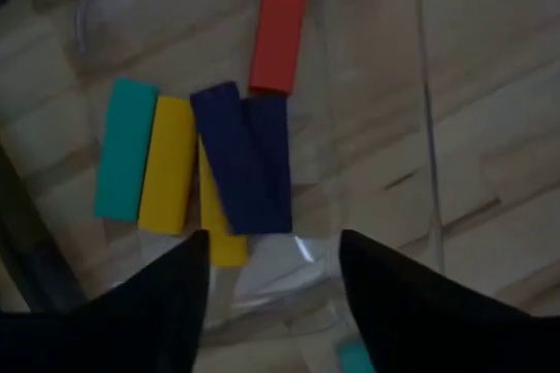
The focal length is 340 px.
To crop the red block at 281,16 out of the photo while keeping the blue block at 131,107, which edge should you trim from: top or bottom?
top
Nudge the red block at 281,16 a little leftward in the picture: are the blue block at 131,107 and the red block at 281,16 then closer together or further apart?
closer together
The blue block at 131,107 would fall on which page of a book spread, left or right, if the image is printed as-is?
left
